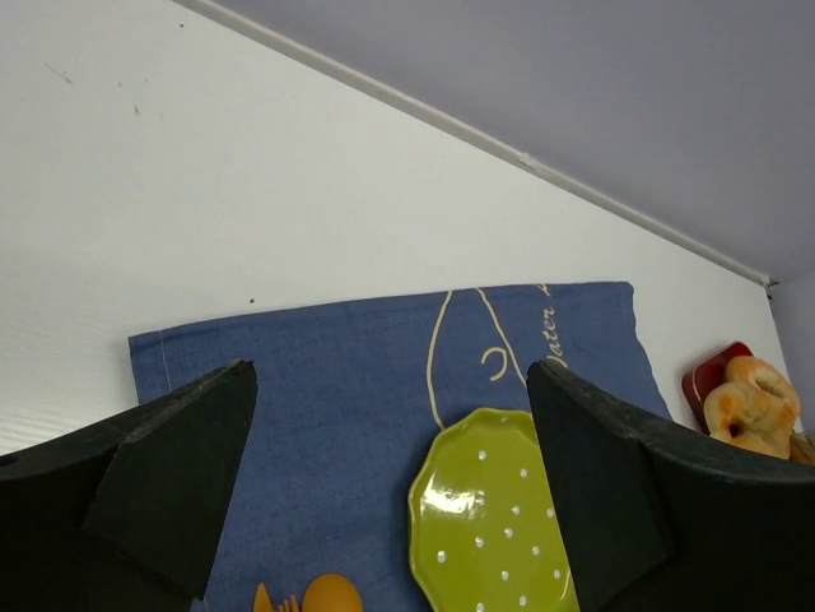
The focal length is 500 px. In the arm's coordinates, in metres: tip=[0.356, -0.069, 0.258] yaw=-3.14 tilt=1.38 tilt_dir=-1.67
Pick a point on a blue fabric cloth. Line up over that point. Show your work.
Blue fabric cloth: at (361, 379)
Spot straight below the gripper: (240, 476)
Gap right in the picture ~ 0.083 m
Gap up in the picture ~ 0.082 m
Picture right, in the arm's axes = (cos(yaw), sin(yaw)) = (cos(-3.14), sin(-3.14)) = (-1.000, -0.002)
Picture up, in the arm's axes = (-sin(yaw), cos(yaw)) = (0.002, -1.000)
Move = gap right * picture right + gap up * picture up = 0.083 * (-1.000, -0.002) + 0.082 * (0.002, -1.000) = (-0.083, -0.082) m
New position = tip + move = (0.356, -0.069) + (-0.083, -0.082) = (0.273, -0.151) m
Distance to move = sqrt((-0.083)**2 + (-0.082)**2) = 0.117 m
Lined up before moving (within 0.02 m)? 0.117 >= 0.02, so no
